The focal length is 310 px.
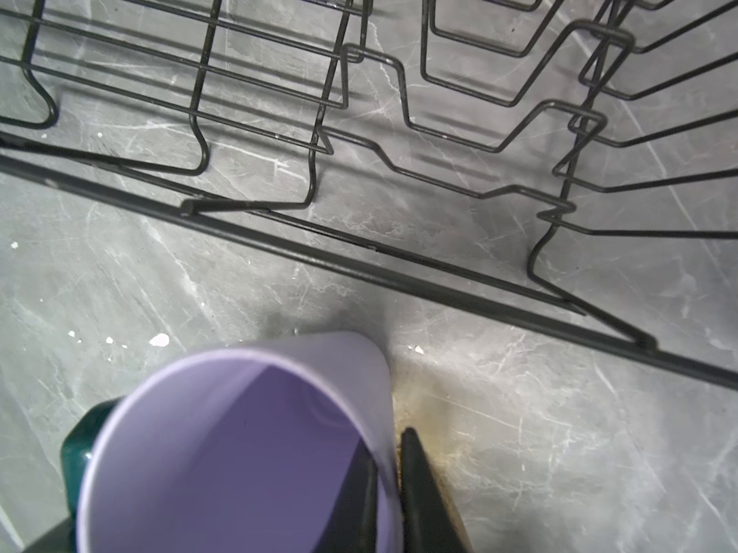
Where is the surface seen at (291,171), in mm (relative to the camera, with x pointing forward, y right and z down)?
(204, -50, -65)

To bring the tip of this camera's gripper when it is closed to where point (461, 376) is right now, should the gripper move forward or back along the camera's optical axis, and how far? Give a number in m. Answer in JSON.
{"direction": "forward", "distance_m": 0.108}

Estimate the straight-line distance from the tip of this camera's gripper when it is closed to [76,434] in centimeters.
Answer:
11.7

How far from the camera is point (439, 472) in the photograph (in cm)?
20.9

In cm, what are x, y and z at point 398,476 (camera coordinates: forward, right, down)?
(7.6, 0.7, 4.5)

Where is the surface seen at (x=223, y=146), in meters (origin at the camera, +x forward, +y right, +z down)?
(0.207, -0.096, -0.081)

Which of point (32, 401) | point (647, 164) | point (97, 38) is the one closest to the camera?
point (647, 164)

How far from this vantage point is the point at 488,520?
20.8 centimetres

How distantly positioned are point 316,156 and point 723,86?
25.7cm

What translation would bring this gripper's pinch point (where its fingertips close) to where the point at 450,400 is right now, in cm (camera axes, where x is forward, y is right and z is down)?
(11.0, 5.0, 2.8)

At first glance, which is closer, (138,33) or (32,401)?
(138,33)

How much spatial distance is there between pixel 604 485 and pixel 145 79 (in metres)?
0.393

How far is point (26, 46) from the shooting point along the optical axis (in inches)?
8.32

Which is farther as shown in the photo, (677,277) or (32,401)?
(32,401)

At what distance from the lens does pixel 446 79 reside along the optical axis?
19.1 centimetres

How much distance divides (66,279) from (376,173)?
22.5 cm

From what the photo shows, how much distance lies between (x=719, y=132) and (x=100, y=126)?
0.401 m

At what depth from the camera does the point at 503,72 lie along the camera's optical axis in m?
0.188

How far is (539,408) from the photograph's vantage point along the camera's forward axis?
20.1cm

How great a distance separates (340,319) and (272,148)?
11.4 centimetres

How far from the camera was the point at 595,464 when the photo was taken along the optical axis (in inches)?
7.88

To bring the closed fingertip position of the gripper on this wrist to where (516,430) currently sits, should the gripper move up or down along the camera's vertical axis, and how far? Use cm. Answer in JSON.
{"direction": "down", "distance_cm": 4.6}

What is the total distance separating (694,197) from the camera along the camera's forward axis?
18.6 cm

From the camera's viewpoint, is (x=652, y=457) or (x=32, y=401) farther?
(x=32, y=401)

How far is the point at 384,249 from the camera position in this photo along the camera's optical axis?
203 mm

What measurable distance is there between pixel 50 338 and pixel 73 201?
91 millimetres

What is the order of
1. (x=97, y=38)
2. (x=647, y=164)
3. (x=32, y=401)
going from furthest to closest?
(x=32, y=401) → (x=97, y=38) → (x=647, y=164)
